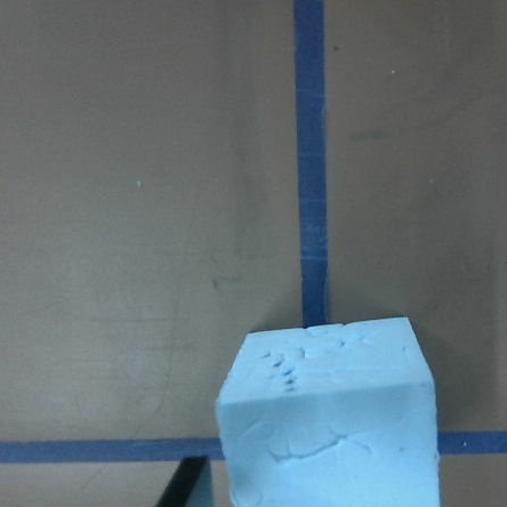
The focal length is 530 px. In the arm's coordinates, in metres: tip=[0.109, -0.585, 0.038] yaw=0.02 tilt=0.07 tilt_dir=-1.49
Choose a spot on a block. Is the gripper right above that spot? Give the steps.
Block: pixel (326, 408)
Spot straight below the gripper: (369, 465)
Offset right in the image ~ -0.012 m
Offset up in the image ~ 0.025 m
Image right, in the arm's axes = (cos(yaw), sin(yaw)) = (cos(0.02), sin(0.02)) = (1.000, 0.020)
Image up, in the arm's axes = (-sin(yaw), cos(yaw)) = (-0.020, 1.000)
Move = offset right * image right + offset up * image up = -0.012 * (1.000, 0.020) + 0.025 * (-0.020, 1.000) = (-0.013, 0.025) m
New position = tip + move = (0.109, -0.585) + (-0.013, 0.025) = (0.096, -0.560) m
Distance to move = sqrt((-0.013)**2 + 0.025**2) = 0.028 m
Lined up (within 0.02 m)? 0.028 >= 0.02, so no
